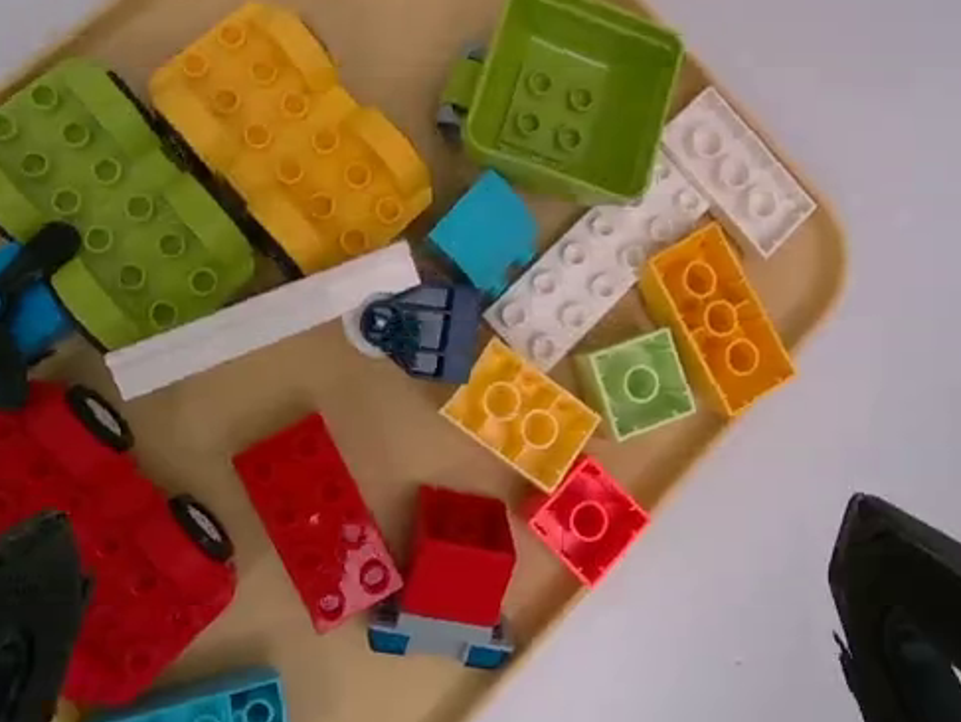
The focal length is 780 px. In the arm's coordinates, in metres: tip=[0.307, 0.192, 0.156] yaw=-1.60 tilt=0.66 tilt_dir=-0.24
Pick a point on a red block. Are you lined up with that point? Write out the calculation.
Red block: at (299, 483)
Where the gripper would land if lowered vertically: (373, 455)
Error right in the picture ≈ -0.025 m
Error up in the picture ≈ -0.007 m
Picture right, in the arm's axes = (cos(yaw), sin(yaw)) = (cos(-1.60), sin(-1.60)) = (-0.029, -1.000)
Picture up, in the arm's axes = (-sin(yaw), cos(yaw)) = (1.000, -0.029)
Move = error right × picture right + error up × picture up = -0.025 × (-0.029, -1.000) + (-0.007) × (1.000, -0.029) = (-0.006, 0.025) m
New position = tip + move = (0.307, 0.192) + (-0.006, 0.025) = (0.301, 0.217) m
Distance to move = √((-0.006)² + 0.025²) = 0.026 m
Lined up (within 0.02 m)? 0.026 ≥ 0.02, so no
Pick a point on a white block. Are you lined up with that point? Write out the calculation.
White block: at (293, 307)
Where the gripper would land if lowered vertically: (373, 455)
Error right in the picture ≈ -0.027 m
Error up in the picture ≈ 0.047 m
Picture right, in the arm's axes = (cos(yaw), sin(yaw)) = (cos(-1.60), sin(-1.60)) = (-0.029, -1.000)
Picture up, in the arm's axes = (-sin(yaw), cos(yaw)) = (1.000, -0.029)
Move = error right × picture right + error up × picture up = -0.027 × (-0.029, -1.000) + 0.047 × (1.000, -0.029) = (0.048, 0.026) m
New position = tip + move = (0.307, 0.192) + (0.048, 0.026) = (0.355, 0.218) m
Distance to move = √(0.048² + 0.026²) = 0.055 m
Lined up (within 0.02 m)? 0.055 ≥ 0.02, so no
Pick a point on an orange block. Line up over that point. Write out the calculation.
Orange block: at (695, 285)
Where the gripper would land if lowered vertically: (373, 455)
Error right in the picture ≈ 0.118 m
Error up in the picture ≈ 0.061 m
Picture right, in the arm's axes = (cos(yaw), sin(yaw)) = (cos(-1.60), sin(-1.60)) = (-0.029, -1.000)
Picture up, in the arm's axes = (-sin(yaw), cos(yaw)) = (1.000, -0.029)
Move = error right × picture right + error up × picture up = 0.118 × (-0.029, -1.000) + 0.061 × (1.000, -0.029) = (0.058, -0.120) m
New position = tip + move = (0.307, 0.192) + (0.058, -0.120) = (0.365, 0.072) m
Distance to move = √(0.058² + (-0.120)²) = 0.133 m
Already lined up (within 0.02 m)? 0.133 ≥ 0.02, so no
